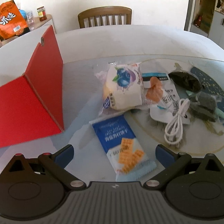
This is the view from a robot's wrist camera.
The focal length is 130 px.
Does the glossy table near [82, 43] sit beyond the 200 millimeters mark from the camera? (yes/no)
Yes
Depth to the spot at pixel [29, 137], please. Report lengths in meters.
0.159 meters
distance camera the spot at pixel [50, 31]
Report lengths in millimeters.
201 millimeters
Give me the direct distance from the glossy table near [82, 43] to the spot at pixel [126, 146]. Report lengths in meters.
0.352 meters
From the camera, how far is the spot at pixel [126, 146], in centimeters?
15.4 centimeters
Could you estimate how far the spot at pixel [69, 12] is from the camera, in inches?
31.9 inches
